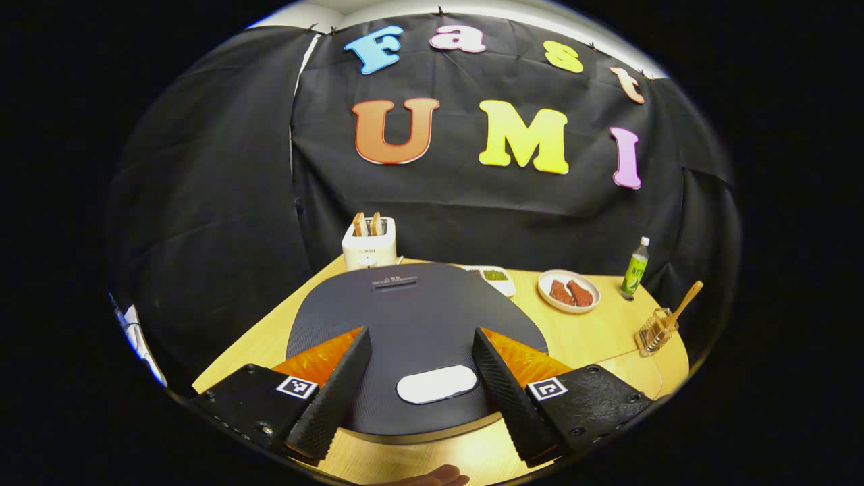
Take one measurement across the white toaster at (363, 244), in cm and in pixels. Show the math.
True span: about 11.7 cm
Opposite edges: (342, 247), (395, 240)
Apparent span = sqrt((395 - 342)^2 + (247 - 240)^2) = 53 px
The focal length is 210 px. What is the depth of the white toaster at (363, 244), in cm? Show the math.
Depth = focal length * true span / apparent span = 210 * 11.7 / 53 = 46.4 cm
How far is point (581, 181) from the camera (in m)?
0.65
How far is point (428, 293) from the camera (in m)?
0.20
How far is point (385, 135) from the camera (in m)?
0.67
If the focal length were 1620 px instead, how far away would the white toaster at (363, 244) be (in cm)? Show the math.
Depth = focal length * true span / apparent span = 1620 * 11.7 / 53 = 357.6 cm
